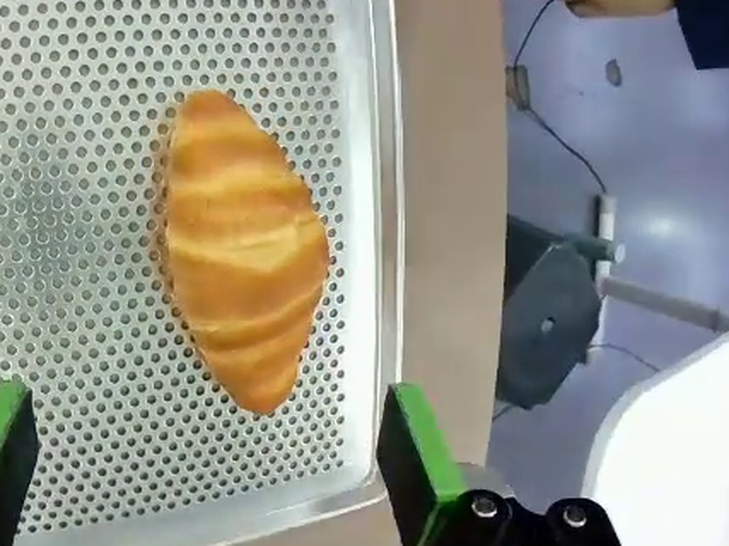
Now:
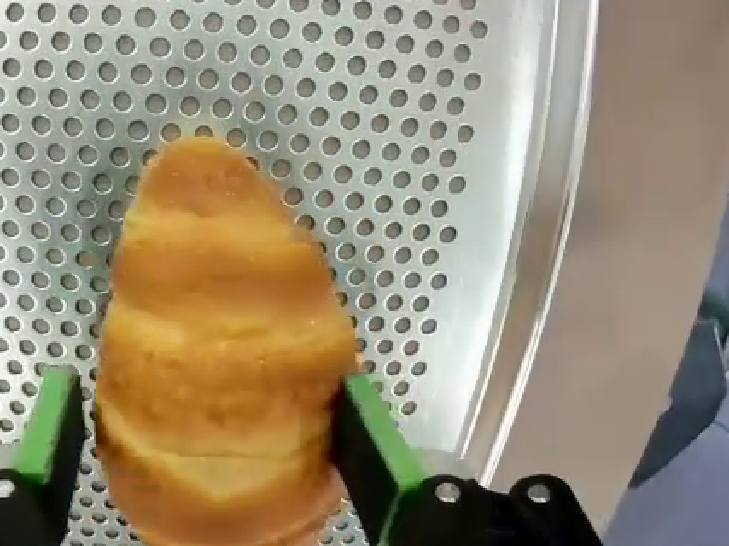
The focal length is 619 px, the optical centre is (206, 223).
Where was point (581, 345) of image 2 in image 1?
[432, 192]
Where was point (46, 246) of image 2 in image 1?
[114, 176]
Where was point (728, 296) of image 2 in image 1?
[585, 230]
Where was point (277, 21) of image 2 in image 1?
[224, 30]
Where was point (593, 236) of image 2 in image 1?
[420, 123]
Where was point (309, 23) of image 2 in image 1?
[240, 28]
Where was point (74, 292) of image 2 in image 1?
[133, 202]
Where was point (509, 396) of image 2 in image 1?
[397, 225]
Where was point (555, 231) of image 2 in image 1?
[395, 119]
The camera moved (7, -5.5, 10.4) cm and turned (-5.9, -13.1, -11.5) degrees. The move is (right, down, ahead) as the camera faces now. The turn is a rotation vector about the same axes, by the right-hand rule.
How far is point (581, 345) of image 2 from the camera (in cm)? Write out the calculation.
Same point in image 1: (432, 192)
Lens distortion: too large to triangulate
Depth by eye ≈ 17.4 cm
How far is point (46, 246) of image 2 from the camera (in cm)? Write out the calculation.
Same point in image 1: (114, 176)
Lens distortion: small
With the camera's turn undone = (114, 176) rotated by (5.9, 13.1, 11.5) degrees = (273, 108)
Disparity in x = 273 - 46 = 227 px
Pixels from centre = 273 - 206 = 67 px
Depth = (focal length · move right - pixels from centre · move ahead) / disparity = (619 · 7 - 67 · 10.4) / 227 = (4333 - 696.8) / 227 = 3636.2 / 227 = 16.0 cm
